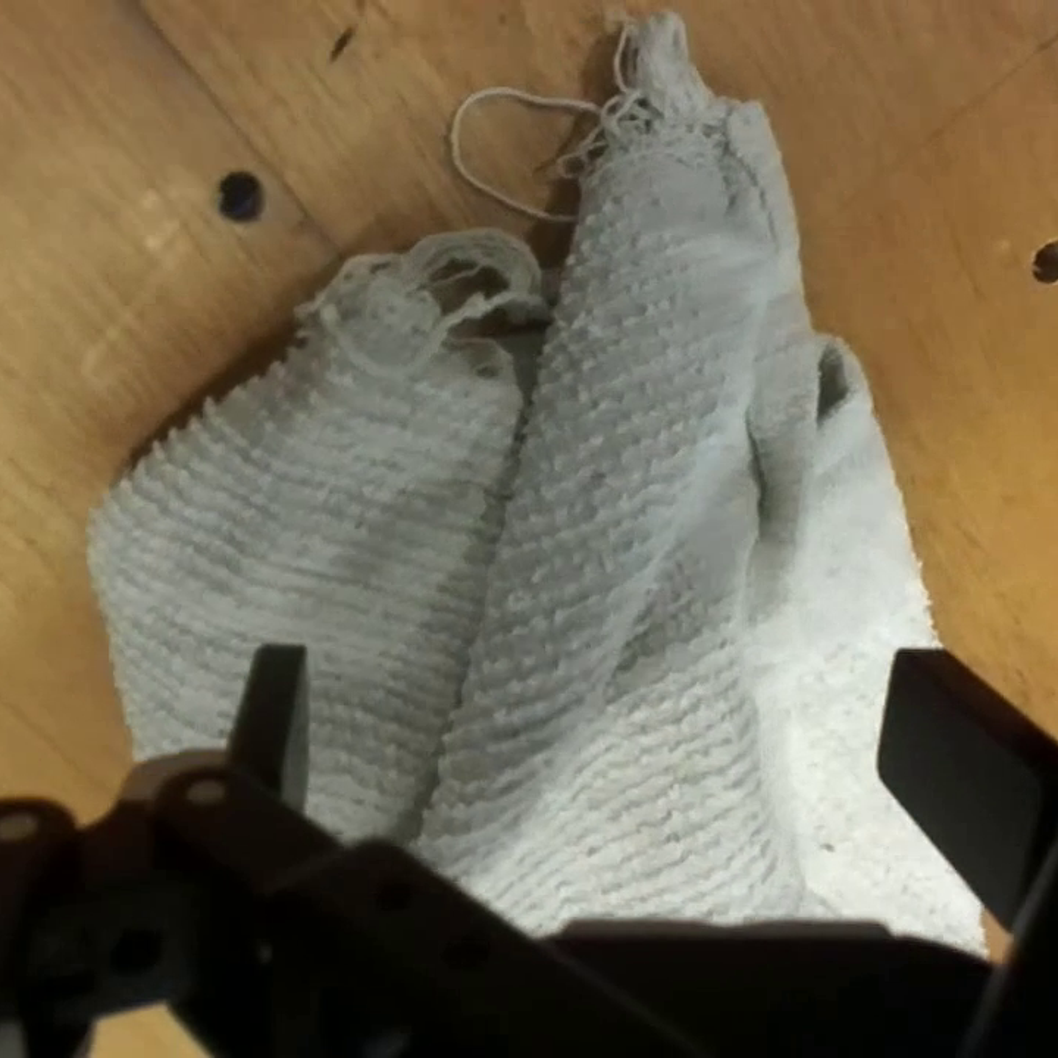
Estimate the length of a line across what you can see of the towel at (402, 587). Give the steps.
True span ≈ 16.7 cm
Opposite edges: (111, 661), (889, 464)
Apparent span = sqrt((889 - 111)^2 + (661 - 464)^2) = 803 px
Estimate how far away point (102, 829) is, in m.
0.116
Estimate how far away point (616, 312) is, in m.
0.194
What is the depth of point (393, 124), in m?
0.207
